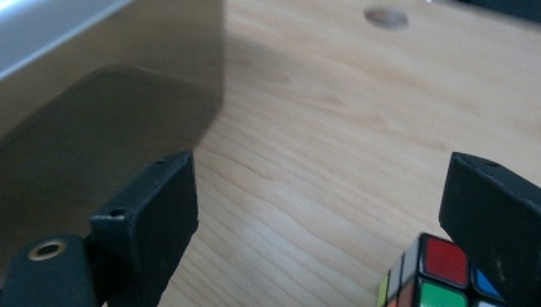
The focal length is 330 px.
Q: i need the depth for point <313, 35>
(A) 0.184 m
(B) 0.329 m
A: B
Q: What distance separates point <283, 295> from the camera?
(A) 0.332 m
(B) 0.163 m
(C) 0.039 m
(D) 0.080 m
A: B
Q: checking depth order, point <120, 209> or point <253, 241> nearer the camera?
(A) point <120, 209>
(B) point <253, 241>
A: A
Q: Point <373, 20> vs point <511, 205>: how much deeper into the scene is the first?
(A) 0.289 m
(B) 0.174 m
A: A
